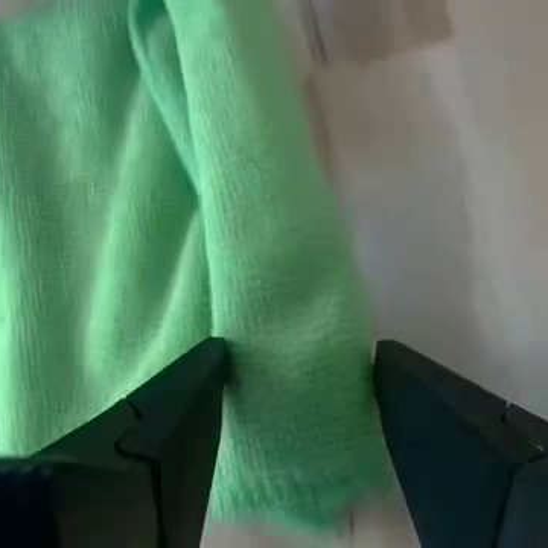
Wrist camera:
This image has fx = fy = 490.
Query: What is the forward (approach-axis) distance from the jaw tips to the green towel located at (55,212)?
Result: 41 millimetres
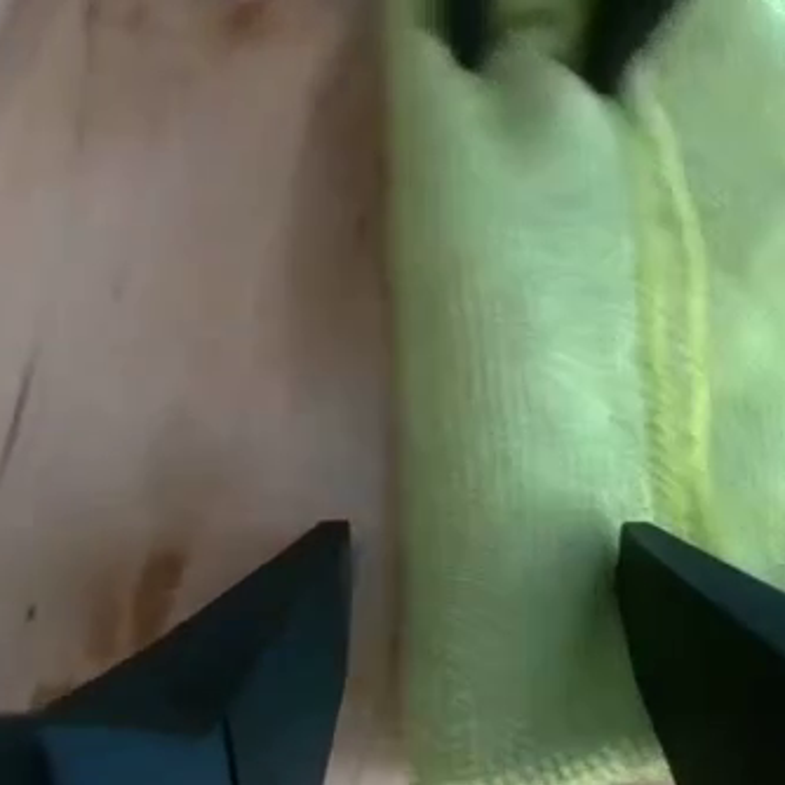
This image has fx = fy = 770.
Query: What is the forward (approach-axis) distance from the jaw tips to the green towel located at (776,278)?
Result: 41 millimetres
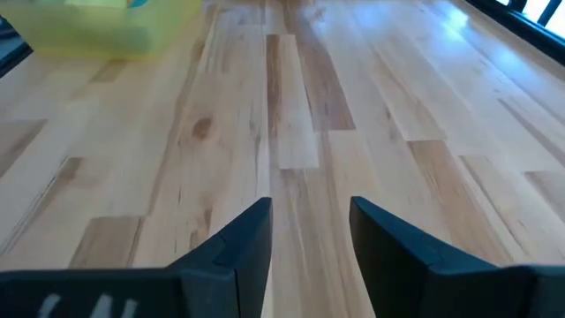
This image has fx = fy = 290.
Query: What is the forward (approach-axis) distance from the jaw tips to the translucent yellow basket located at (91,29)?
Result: 273 millimetres
